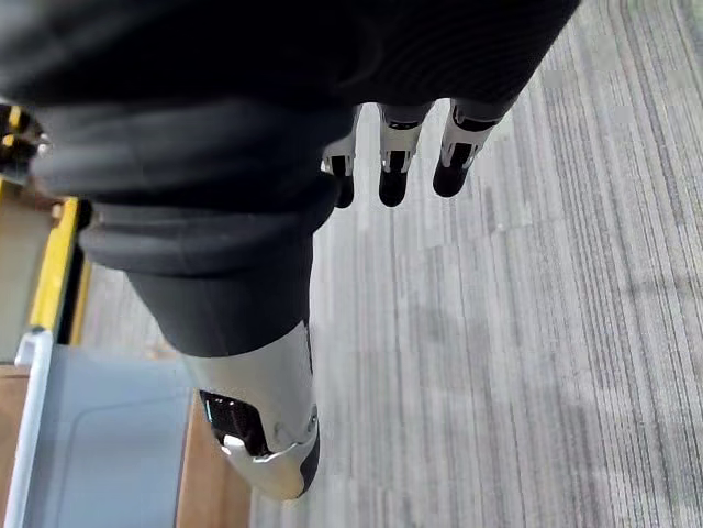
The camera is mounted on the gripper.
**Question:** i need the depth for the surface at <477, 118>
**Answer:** 9.7 centimetres

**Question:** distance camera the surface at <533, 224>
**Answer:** 54.9 centimetres

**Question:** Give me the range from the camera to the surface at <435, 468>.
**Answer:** 58.0 centimetres

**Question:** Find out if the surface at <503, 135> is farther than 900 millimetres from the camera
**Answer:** No

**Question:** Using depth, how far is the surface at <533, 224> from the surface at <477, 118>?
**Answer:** 53.0 centimetres

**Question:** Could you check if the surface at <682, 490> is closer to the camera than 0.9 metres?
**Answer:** Yes

